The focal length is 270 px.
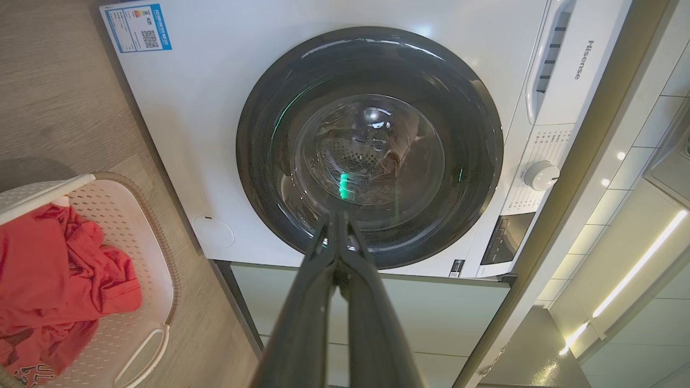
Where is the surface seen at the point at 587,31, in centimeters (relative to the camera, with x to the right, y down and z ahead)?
(33.8, -21.6, 34.7)

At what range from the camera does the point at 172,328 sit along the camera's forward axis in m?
0.664

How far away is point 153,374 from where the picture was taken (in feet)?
1.946

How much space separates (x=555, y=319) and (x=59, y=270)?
180.9cm

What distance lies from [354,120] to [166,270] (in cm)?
42.9

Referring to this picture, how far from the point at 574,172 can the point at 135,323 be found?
821 millimetres

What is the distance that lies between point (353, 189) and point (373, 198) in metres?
0.045

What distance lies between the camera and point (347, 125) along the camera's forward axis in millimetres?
489

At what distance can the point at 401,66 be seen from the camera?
1.250 feet

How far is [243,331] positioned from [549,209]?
1.114 meters

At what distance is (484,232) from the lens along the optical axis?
1.846ft

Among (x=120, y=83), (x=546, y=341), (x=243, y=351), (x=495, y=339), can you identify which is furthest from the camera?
(x=546, y=341)

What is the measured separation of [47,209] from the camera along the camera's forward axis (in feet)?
1.144

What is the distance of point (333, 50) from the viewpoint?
1.256ft

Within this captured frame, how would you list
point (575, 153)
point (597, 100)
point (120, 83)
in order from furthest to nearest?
point (120, 83) → point (575, 153) → point (597, 100)

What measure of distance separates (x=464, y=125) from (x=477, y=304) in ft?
1.798

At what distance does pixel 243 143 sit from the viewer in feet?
1.575

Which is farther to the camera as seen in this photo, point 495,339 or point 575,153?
point 495,339

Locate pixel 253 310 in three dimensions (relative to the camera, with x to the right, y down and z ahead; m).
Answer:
(-0.311, 0.427, 0.907)

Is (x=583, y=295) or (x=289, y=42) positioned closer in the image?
(x=289, y=42)

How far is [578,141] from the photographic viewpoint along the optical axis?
0.446 meters

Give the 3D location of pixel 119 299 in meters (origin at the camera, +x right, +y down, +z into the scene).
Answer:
(-0.371, 0.187, 0.424)

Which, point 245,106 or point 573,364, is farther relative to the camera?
point 573,364
